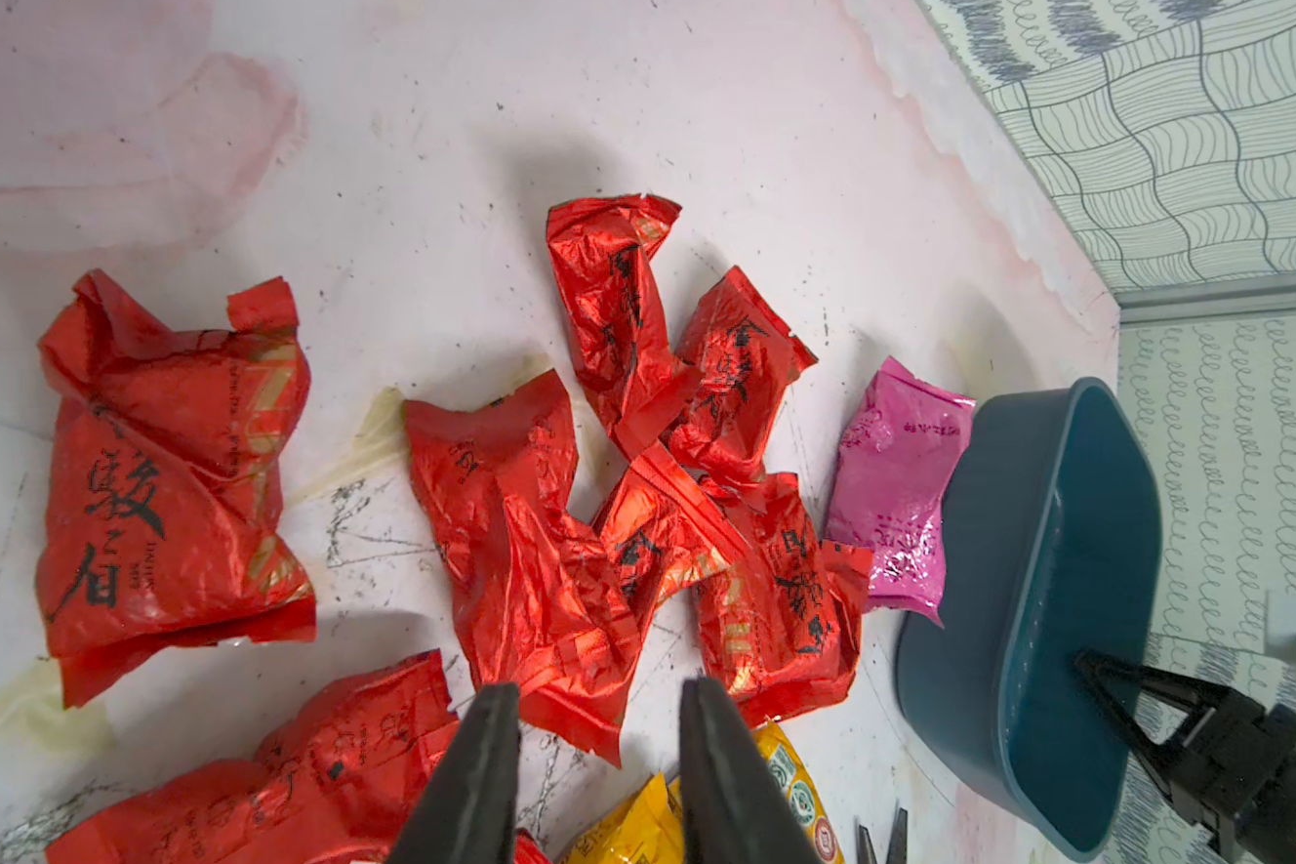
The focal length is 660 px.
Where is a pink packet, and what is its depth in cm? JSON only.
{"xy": [908, 432], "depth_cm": 34.7}
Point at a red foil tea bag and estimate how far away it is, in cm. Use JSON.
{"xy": [205, 863], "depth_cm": 14.3}
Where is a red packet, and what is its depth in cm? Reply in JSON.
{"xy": [166, 562], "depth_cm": 14.1}
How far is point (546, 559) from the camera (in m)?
0.196
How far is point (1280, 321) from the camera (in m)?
0.683
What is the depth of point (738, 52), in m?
0.334
